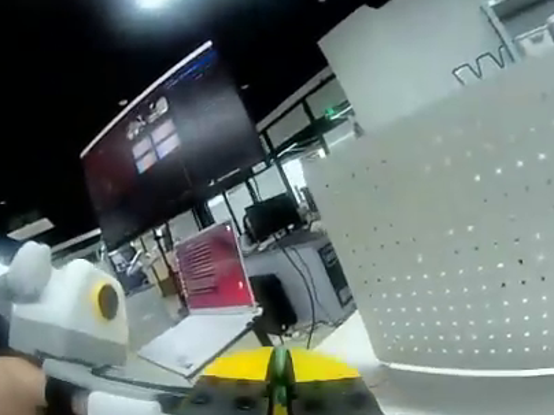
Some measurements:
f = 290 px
Weighing pixel (438, 13) against pixel (243, 244) for camera distance, the nearer is pixel (438, 13).
Between pixel (414, 118) and pixel (495, 48), the one more in the foreground is pixel (414, 118).
Of pixel (155, 119) and pixel (281, 370), the one farther from the camera is pixel (155, 119).
Pixel (417, 55) appears at a camera distance of 2.24 metres.
